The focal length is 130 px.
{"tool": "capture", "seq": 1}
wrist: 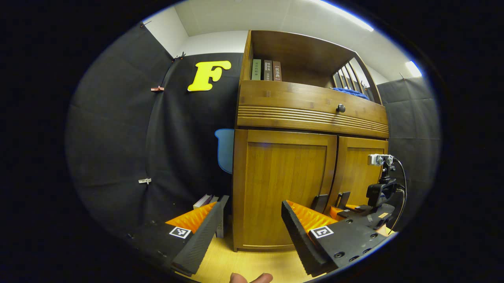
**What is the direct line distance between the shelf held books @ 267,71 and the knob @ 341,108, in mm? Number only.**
421

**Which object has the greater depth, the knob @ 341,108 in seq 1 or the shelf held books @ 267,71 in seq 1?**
shelf held books

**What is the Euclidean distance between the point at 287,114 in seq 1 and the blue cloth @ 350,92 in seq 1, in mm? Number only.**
351

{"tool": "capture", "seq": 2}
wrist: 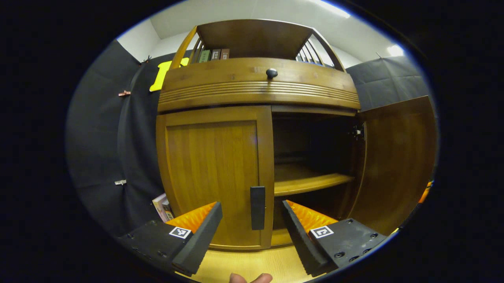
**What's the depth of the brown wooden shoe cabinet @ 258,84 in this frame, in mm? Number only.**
239

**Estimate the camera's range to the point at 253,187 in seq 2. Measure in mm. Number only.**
218

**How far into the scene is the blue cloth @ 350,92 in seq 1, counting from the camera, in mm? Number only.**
349

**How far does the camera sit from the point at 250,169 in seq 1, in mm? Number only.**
303

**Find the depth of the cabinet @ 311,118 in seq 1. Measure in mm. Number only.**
285

